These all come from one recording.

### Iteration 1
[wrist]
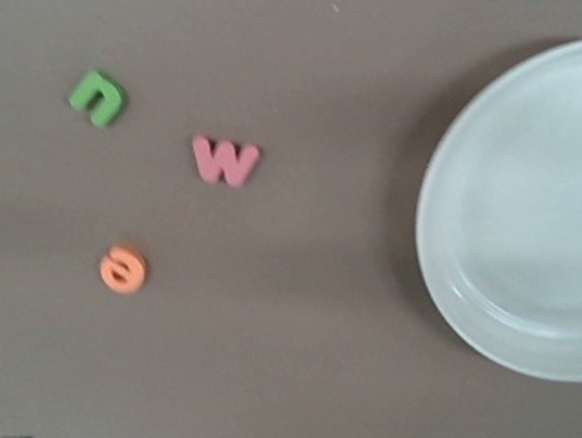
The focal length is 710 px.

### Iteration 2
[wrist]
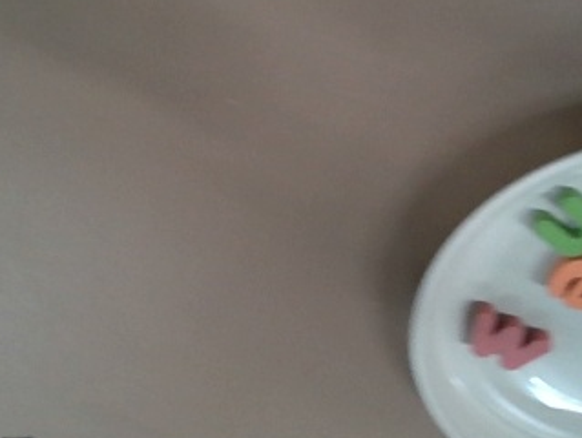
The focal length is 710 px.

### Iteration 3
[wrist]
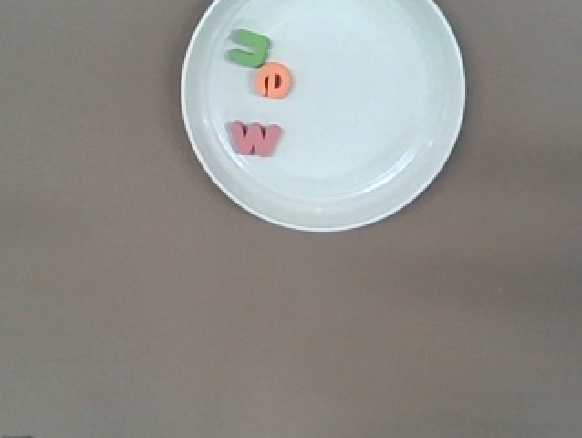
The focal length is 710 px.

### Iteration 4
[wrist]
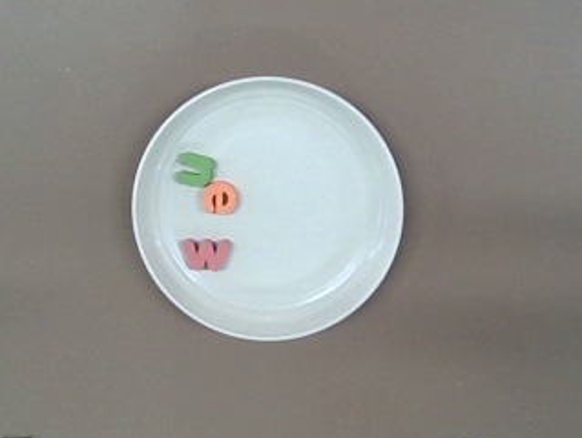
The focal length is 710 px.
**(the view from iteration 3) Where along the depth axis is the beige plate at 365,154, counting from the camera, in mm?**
~526 mm

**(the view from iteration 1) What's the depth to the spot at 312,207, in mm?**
~407 mm

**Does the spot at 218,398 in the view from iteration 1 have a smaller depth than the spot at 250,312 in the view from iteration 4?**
yes

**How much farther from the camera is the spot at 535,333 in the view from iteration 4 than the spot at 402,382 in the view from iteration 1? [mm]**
119 mm

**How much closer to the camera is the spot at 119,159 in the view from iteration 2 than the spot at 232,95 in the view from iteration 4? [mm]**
190 mm

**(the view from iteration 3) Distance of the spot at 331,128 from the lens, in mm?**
~520 mm

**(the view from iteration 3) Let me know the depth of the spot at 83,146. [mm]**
~539 mm

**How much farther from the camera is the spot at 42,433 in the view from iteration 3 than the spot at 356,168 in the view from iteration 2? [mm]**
336 mm

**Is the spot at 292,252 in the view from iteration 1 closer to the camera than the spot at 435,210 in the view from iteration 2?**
no

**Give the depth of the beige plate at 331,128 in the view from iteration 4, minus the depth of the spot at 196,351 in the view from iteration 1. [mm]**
77 mm

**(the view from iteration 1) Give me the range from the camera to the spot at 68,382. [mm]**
~453 mm

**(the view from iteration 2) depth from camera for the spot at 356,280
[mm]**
~326 mm

